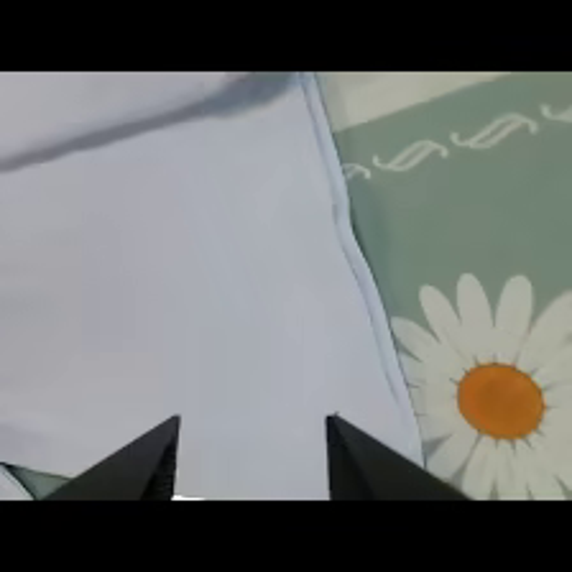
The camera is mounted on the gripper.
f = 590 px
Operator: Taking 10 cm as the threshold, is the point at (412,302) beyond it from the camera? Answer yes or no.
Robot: Yes.
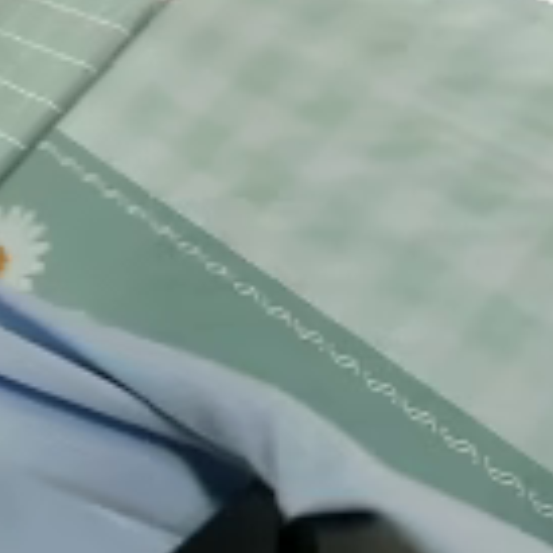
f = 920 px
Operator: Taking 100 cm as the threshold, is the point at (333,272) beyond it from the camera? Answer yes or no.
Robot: No.
